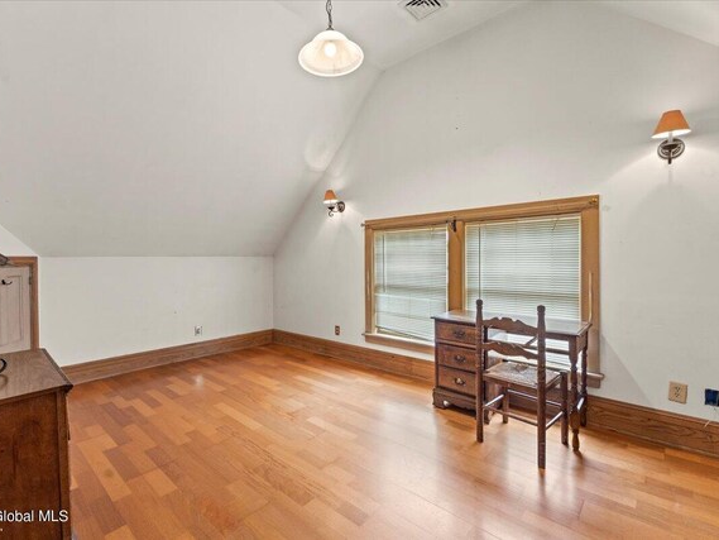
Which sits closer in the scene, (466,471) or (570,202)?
(466,471)

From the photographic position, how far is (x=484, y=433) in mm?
2653

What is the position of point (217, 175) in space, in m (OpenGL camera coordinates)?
(-1.50, 1.00, -3.80)

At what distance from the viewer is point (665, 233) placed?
8.18 feet

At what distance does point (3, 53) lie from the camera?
2213mm

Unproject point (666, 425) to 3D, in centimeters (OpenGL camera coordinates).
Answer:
(200, -102, -248)

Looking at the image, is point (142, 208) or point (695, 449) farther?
point (142, 208)

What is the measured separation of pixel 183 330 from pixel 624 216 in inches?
184

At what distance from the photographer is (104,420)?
9.18 ft

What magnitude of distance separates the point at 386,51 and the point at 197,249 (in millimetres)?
3164

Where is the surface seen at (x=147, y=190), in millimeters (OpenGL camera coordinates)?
(-2094, 783, -3507)

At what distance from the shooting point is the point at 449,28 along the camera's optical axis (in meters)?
3.29

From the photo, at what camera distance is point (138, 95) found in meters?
2.78

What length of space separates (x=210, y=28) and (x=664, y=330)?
384 cm

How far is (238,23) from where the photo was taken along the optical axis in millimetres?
2758

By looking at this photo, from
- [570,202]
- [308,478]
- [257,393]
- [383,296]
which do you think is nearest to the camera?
[308,478]

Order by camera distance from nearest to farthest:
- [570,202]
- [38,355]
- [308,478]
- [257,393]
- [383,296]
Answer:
[38,355], [308,478], [570,202], [257,393], [383,296]

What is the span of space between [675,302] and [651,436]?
2.98ft

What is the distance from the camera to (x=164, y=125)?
3.09 m

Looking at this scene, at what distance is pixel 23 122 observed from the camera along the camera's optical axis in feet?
8.37

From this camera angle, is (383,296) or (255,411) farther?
(383,296)

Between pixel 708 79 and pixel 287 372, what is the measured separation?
13.4ft

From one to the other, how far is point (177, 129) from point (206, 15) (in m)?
0.97
